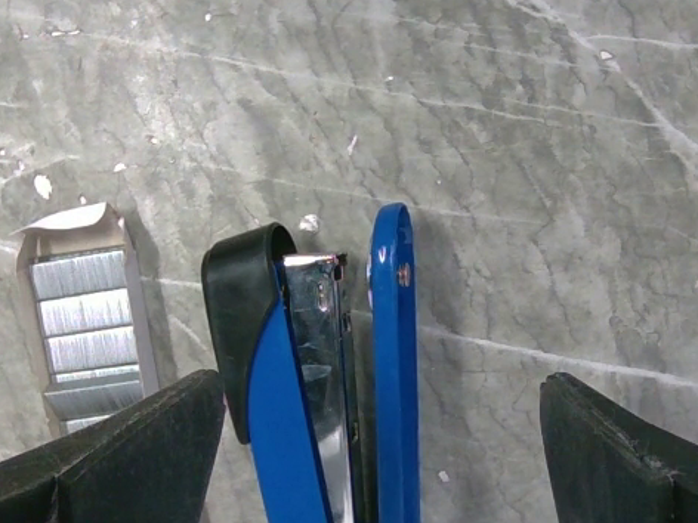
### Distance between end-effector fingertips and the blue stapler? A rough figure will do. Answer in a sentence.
The fingertips are 6 centimetres from the blue stapler.

